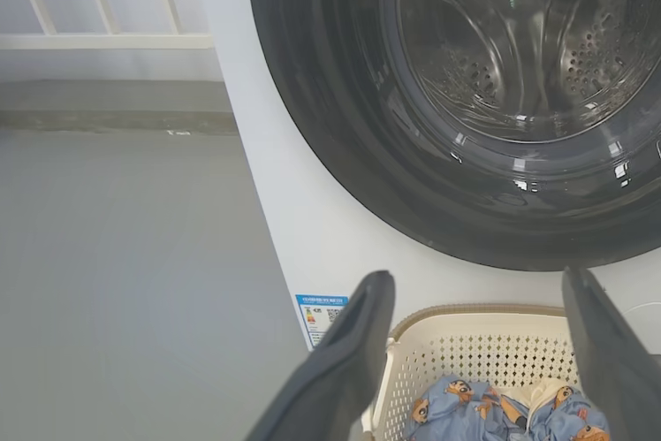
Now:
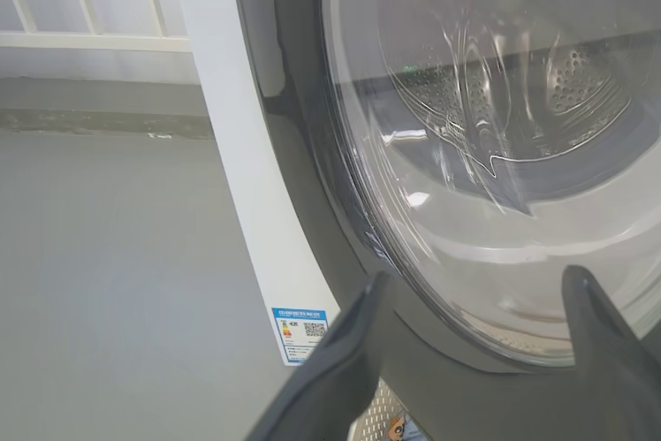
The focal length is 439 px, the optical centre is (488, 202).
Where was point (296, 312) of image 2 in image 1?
[320, 299]
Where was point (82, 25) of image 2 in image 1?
[99, 25]
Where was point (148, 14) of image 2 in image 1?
[164, 13]
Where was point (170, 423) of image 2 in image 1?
[201, 409]
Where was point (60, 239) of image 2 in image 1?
[88, 235]
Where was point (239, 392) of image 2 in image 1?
[267, 379]
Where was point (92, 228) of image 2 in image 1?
[118, 224]
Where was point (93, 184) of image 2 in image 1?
[116, 181]
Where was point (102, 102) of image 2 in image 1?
[121, 101]
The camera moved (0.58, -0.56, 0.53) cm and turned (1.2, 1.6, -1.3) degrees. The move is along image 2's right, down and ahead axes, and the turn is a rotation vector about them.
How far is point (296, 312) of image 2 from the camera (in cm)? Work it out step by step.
In image 1: (320, 299)
Lens distortion: small
With the camera's turn undone = (320, 299) rotated by (-1.2, -1.6, 1.3) degrees = (303, 306)
Parallax in x = 303 - 296 = 7 px, too small to triangulate
Estimated depth ~ 54.3 cm
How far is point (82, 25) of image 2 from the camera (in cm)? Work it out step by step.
In image 1: (99, 25)
Lens distortion: too large to triangulate
Estimated depth ~ 103.4 cm
